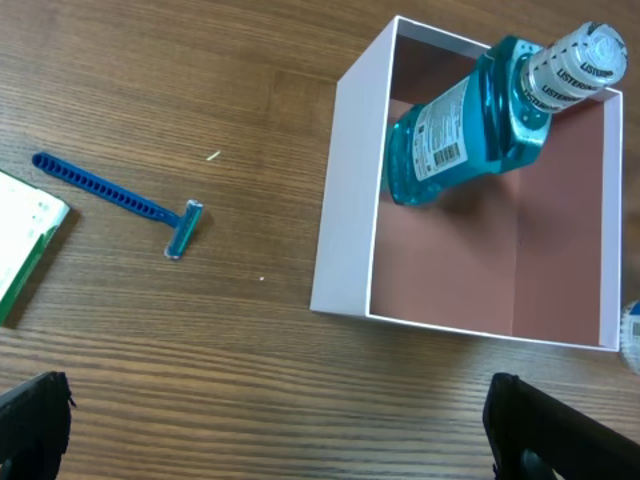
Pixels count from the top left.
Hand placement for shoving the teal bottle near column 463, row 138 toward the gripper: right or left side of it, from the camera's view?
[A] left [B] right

B

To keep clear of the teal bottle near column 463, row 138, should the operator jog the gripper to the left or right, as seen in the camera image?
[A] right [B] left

B

